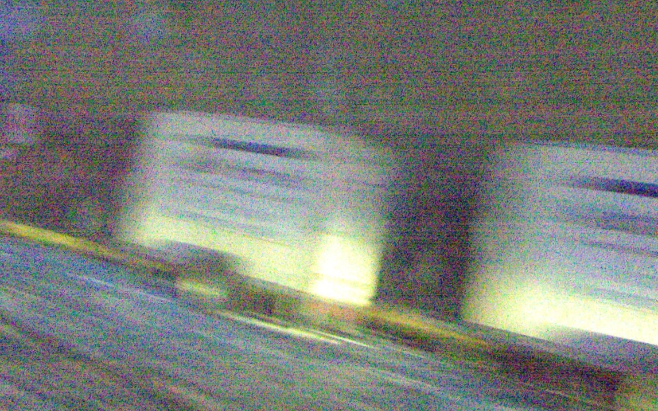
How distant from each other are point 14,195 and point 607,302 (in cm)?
1105

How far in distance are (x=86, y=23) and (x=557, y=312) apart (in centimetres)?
985

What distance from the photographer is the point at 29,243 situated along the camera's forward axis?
1070 cm

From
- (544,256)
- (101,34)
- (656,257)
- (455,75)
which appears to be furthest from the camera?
(101,34)

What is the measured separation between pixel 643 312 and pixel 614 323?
25 centimetres

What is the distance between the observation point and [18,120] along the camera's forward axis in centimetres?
1149

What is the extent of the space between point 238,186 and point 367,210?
1.57 meters

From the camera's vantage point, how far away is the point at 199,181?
7.08 m

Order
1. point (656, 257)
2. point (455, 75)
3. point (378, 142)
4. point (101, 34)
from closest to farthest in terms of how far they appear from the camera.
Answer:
point (656, 257), point (378, 142), point (455, 75), point (101, 34)

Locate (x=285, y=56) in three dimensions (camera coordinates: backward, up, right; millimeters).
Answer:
(-8894, 2284, -688)

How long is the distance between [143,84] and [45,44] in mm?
2889

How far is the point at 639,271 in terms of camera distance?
511cm

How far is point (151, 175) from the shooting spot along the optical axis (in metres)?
7.45

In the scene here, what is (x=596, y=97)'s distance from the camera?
7.12 metres

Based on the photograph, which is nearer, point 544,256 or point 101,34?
point 544,256

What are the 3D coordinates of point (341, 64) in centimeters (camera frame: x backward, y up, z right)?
(-851, 206, 18)

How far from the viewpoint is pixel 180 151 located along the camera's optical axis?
7269 mm

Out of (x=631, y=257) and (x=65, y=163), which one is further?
(x=65, y=163)

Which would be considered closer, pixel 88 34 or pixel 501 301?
pixel 501 301

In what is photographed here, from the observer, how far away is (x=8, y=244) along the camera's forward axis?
10008mm

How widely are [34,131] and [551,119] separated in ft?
31.8

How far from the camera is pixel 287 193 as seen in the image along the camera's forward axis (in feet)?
21.4

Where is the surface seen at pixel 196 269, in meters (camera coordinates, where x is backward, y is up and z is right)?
(-6.90, -0.76, -1.64)
